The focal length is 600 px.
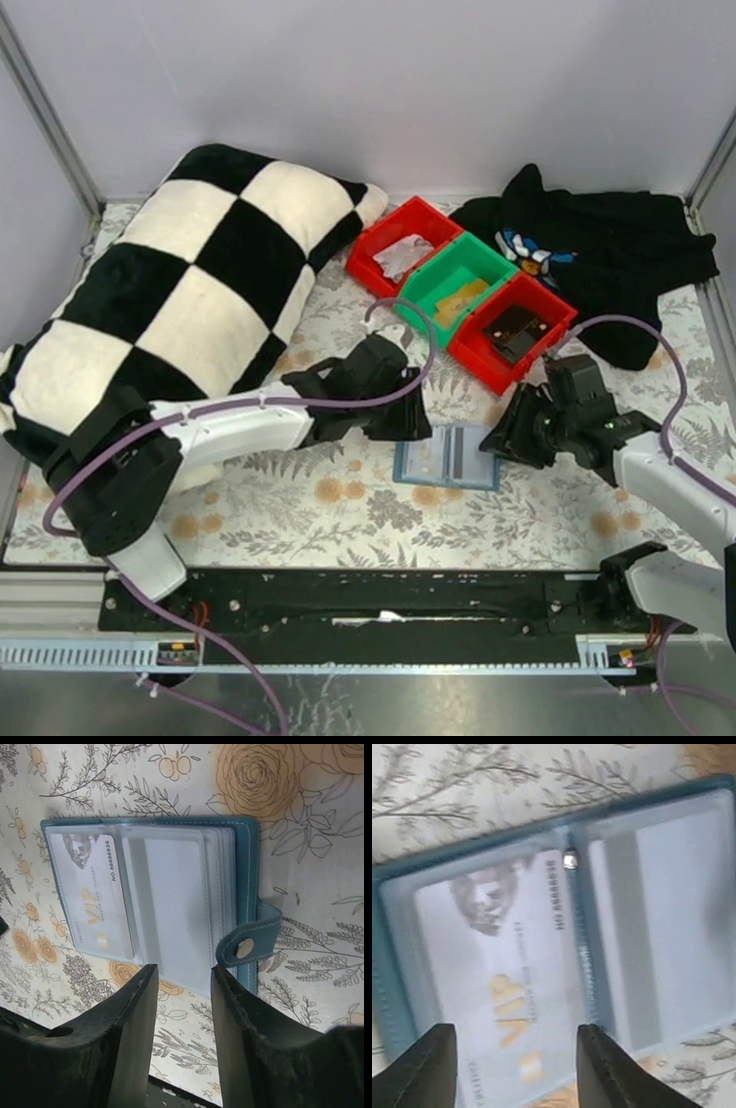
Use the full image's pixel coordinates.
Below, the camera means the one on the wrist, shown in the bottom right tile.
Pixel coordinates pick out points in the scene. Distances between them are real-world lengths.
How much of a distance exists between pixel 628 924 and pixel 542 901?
1.41 inches

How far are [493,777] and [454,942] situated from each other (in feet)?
0.183

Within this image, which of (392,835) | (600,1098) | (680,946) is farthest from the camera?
(680,946)

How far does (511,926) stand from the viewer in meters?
0.198

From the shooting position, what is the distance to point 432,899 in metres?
0.181

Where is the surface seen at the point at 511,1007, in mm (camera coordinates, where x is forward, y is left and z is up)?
(204, 15, -28)

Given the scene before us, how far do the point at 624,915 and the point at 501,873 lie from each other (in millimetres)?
51

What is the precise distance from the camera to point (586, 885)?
20.9cm

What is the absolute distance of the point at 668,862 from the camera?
220mm

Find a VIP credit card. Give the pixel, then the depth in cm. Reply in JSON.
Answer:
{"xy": [499, 989], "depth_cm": 20.0}

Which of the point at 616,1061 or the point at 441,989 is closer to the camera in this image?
the point at 616,1061

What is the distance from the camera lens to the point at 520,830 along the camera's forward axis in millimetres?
205

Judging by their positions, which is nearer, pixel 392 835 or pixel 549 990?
pixel 392 835

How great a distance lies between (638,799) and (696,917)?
5.0 cm

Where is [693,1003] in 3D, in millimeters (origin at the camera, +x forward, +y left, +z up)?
(241, -56, -31)

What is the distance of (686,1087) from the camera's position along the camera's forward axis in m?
0.273

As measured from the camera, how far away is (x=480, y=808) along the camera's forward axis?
0.198m

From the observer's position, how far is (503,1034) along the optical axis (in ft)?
0.673
